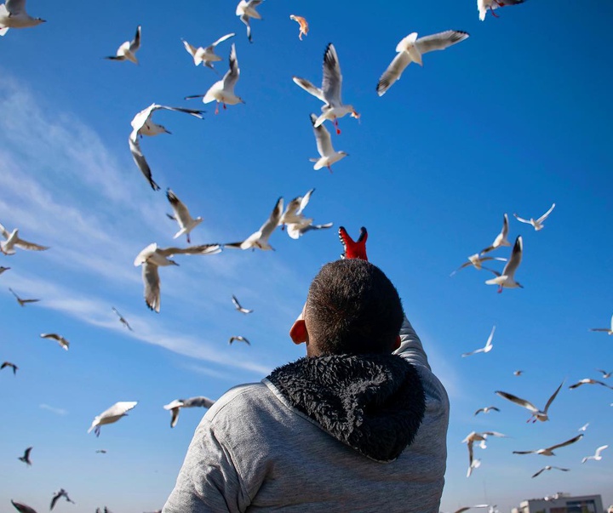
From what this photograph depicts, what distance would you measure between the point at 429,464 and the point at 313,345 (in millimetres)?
486

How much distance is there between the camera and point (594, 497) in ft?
147

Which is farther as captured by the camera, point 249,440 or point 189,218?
point 189,218

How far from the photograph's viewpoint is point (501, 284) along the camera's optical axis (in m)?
10.5

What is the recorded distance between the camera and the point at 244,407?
1.54m

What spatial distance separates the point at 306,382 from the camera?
157cm

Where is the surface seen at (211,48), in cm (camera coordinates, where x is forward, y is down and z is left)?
(951, -338, 154)

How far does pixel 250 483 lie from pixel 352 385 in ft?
1.16

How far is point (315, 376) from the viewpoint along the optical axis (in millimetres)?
1585

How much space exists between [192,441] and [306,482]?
0.32m

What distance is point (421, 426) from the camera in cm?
174

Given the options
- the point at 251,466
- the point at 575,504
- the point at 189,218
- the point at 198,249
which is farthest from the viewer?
the point at 575,504

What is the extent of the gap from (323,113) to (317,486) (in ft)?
23.6

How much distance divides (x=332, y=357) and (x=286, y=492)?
36 centimetres

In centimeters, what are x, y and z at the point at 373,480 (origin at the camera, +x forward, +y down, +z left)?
(159, 61, -18)

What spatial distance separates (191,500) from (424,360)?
113 centimetres

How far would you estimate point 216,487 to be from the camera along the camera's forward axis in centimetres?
148

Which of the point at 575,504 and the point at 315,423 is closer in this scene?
the point at 315,423

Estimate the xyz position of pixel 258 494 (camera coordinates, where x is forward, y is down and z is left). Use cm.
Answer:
(150, 61, 12)

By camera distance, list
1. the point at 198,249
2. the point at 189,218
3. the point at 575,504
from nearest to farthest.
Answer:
the point at 198,249
the point at 189,218
the point at 575,504

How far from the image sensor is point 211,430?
1.52 meters

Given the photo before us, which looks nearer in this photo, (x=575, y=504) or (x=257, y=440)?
(x=257, y=440)

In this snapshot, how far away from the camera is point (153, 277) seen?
5.45m
